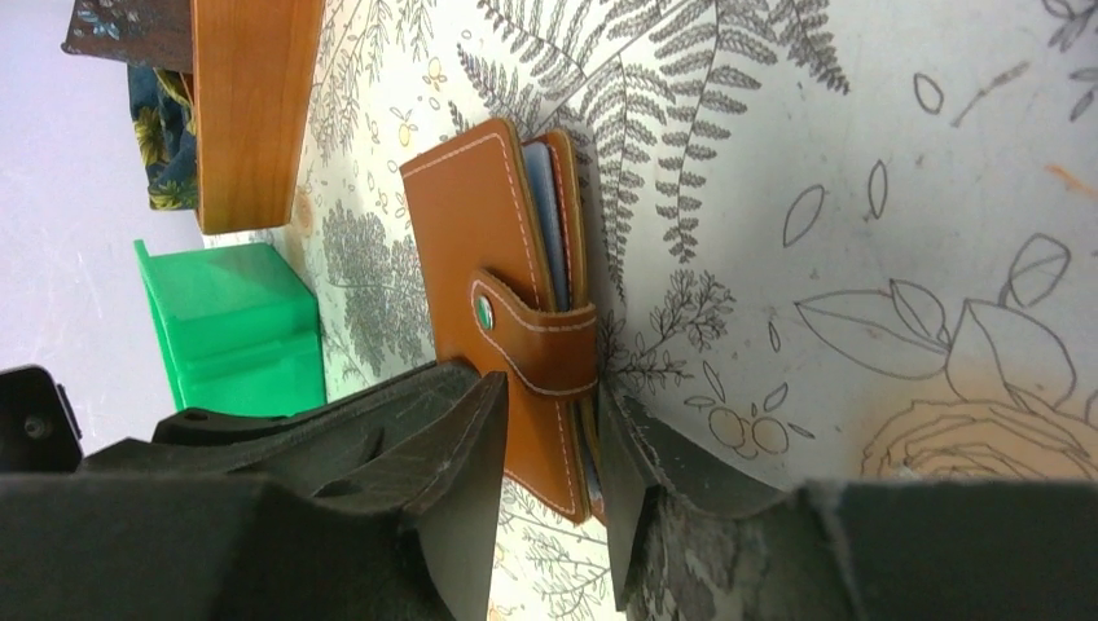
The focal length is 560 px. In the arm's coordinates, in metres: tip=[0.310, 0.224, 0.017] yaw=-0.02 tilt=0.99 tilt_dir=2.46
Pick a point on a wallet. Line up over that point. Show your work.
Wallet: at (497, 219)
Spot straight below the gripper: (551, 385)
Offset right in the picture ≈ -0.015 m
Offset up in the picture ≈ 0.043 m
Picture right, in the arm's axes = (cos(yaw), sin(yaw)) = (cos(-0.02), sin(-0.02)) = (1.000, -0.020)
Picture up, in the arm's axes = (-sin(yaw), cos(yaw)) = (0.020, 1.000)
Move = offset right · picture right + offset up · picture up = -0.015 · (1.000, -0.020) + 0.043 · (0.020, 1.000) = (-0.014, 0.043) m
New position = tip + move = (0.310, 0.224) + (-0.014, 0.043) = (0.296, 0.267) m
Length of the move = √((-0.014)² + 0.043²) = 0.045 m
Lined up before moving (within 0.02 m)? 0.045 ≥ 0.02, so no
